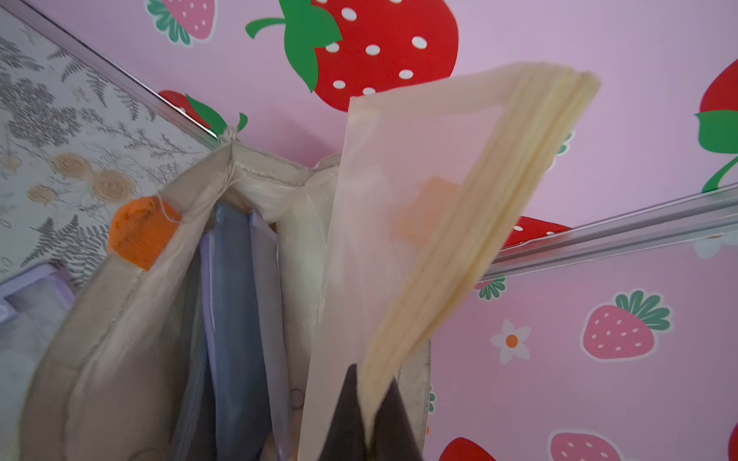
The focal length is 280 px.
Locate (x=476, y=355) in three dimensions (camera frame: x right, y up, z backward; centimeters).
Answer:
(17.5, -18.8, -46.1)

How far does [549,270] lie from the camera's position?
44.6cm

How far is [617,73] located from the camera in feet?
0.837

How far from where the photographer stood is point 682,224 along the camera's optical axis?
1.089 feet

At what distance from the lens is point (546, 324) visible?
407 millimetres

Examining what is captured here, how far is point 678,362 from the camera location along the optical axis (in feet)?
0.963

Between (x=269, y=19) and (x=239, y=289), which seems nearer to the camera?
(x=239, y=289)

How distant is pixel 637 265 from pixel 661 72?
224mm

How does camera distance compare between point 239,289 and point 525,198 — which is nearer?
point 525,198

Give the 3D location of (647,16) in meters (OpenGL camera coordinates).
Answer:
(0.222, 0.159, -0.221)

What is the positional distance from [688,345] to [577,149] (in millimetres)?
219

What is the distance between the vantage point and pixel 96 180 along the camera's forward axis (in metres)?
0.324

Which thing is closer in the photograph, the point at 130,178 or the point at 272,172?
the point at 272,172

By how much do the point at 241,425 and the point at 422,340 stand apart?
24.9 cm

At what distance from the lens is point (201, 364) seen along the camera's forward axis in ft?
0.768

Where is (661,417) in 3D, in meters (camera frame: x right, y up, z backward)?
(0.290, -0.174, -0.285)

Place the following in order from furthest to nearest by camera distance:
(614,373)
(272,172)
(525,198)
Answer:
1. (614,373)
2. (272,172)
3. (525,198)

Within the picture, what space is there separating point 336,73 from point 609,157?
0.325 metres

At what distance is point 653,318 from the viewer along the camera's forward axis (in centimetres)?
32.5

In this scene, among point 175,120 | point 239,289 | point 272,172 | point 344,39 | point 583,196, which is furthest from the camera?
point 175,120

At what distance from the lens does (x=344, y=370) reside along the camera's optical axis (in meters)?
0.133

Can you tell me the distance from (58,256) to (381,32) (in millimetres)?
396

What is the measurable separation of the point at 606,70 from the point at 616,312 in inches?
10.57
